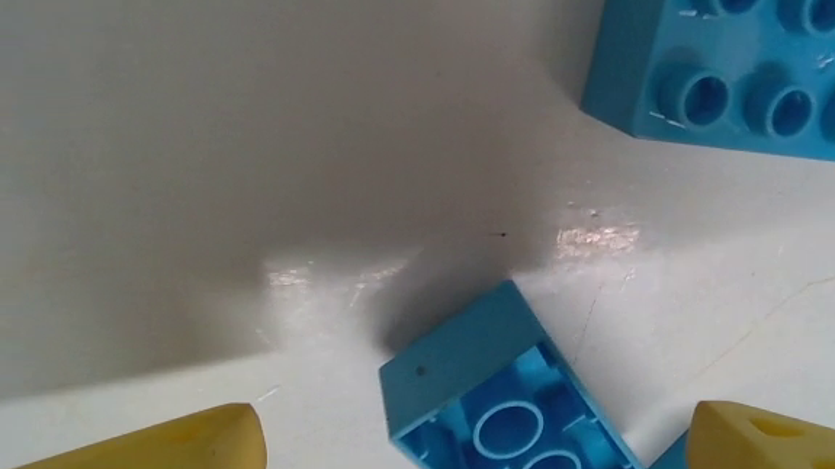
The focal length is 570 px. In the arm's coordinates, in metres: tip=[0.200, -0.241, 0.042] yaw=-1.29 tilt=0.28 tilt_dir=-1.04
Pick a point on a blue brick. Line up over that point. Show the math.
Blue brick: at (488, 408)
Where the gripper would land: (467, 412)
Error right in the picture ≈ 0.004 m
Error up in the picture ≈ 0.001 m
Picture right, in the arm's axes = (cos(yaw), sin(yaw)) = (cos(-1.29), sin(-1.29)) = (0.277, -0.961)
Picture up, in the arm's axes = (-sin(yaw), cos(yaw)) = (0.961, 0.277)
Move = error right × picture right + error up × picture up = 0.004 × (0.277, -0.961) + 0.001 × (0.961, 0.277) = (0.002, -0.004) m
Goal = tip + move = (0.200, -0.241) + (0.002, -0.004) = (0.202, -0.245) m
Distance to move = √(0.002² + (-0.004)²) = 0.004 m
Lined up before the move (within 0.02 m)? 0.004 < 0.02, so yes
